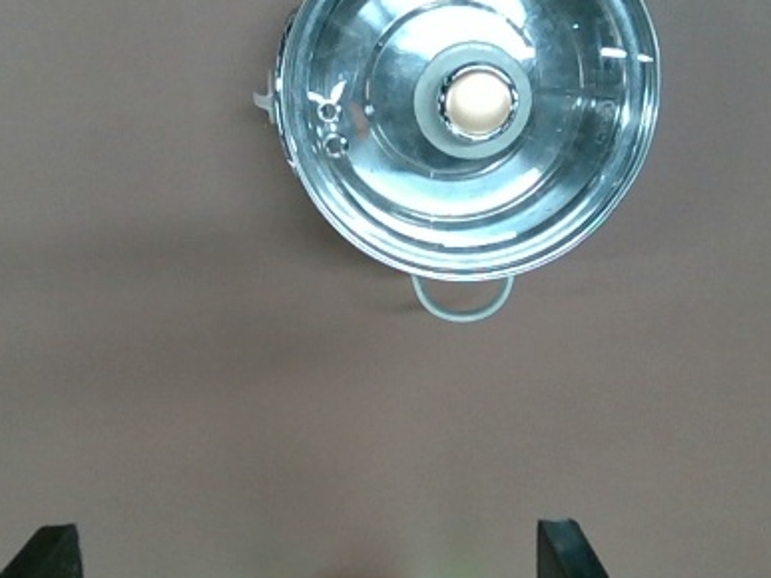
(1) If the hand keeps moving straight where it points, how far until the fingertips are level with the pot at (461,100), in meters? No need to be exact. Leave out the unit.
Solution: 0.29
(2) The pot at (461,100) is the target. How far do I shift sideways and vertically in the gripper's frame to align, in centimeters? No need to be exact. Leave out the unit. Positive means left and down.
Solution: (-7, -11)
